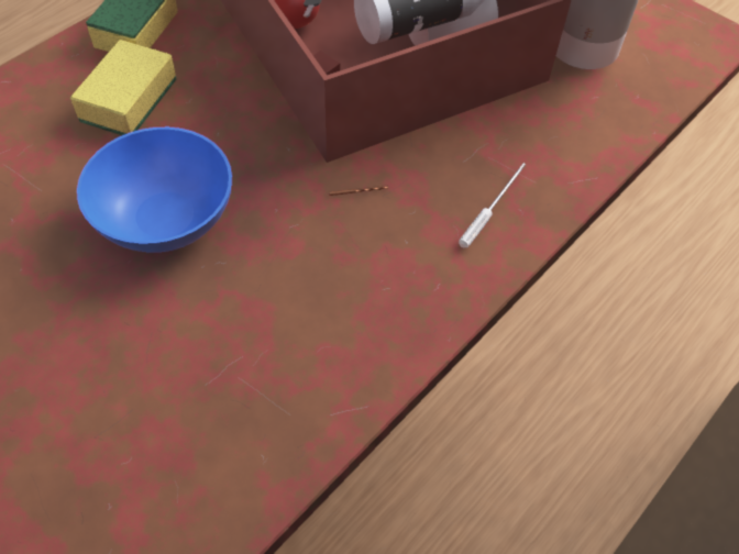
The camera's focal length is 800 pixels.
Does the bowl at (155,188) or point (372,495) sit farther from the camera?
Looks like point (372,495).
Does the screwdriver at (484,217) or point (564,62) sit farther from the camera?
Looks like point (564,62).
Does point (511,180) or point (641,310) sit farther from the camera?
Looks like point (641,310).
How far does point (381,48) lie from the point of view of this shot?
Maybe 38.8 inches.
Compute the depth of the sponge at (124,88) in camera coordinates.
Close to 34.8 inches.
Estimate the camera's range to point (195,281).
31.1 inches from the camera.
